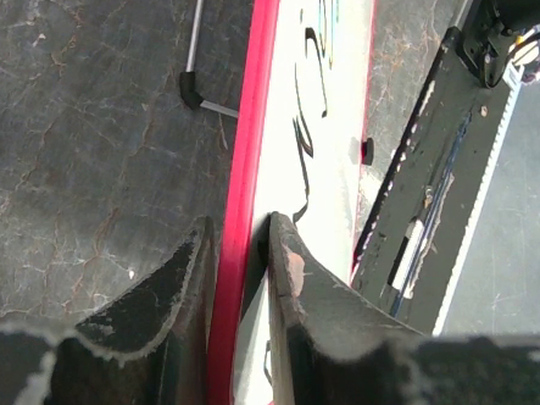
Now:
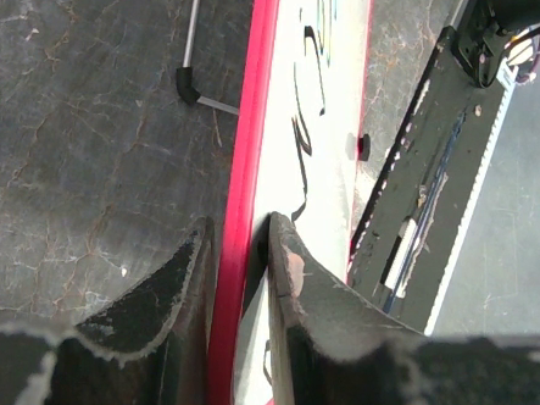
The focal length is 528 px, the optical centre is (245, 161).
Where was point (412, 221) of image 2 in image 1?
[419, 222]
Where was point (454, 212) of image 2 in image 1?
[460, 213]
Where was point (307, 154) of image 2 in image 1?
[309, 155]
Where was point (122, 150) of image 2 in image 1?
[128, 153]
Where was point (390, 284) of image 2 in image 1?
[397, 285]
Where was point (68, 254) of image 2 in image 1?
[76, 256]
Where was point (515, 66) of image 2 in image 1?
[520, 66]
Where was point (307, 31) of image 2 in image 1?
[308, 32]
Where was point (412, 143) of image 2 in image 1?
[418, 144]
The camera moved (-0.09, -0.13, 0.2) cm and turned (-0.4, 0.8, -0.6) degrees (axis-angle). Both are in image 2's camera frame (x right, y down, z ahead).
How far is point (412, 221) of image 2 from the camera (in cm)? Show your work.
In image 1: (419, 222)
Lens distortion: small
With the camera's turn undone = (419, 222) rotated by (0.4, -0.8, 0.6) degrees = (410, 220)
Disparity in x = 410 − 412 = -2 px, too small to triangulate
Estimated depth ≈ 48.8 cm
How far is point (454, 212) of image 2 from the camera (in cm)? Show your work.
In image 1: (460, 213)
Lens distortion: small
With the camera's turn undone = (460, 213) rotated by (0.4, -0.8, 0.6) degrees = (451, 211)
Disparity in x = 451 − 454 = -3 px, too small to triangulate
Estimated depth ≈ 52.4 cm
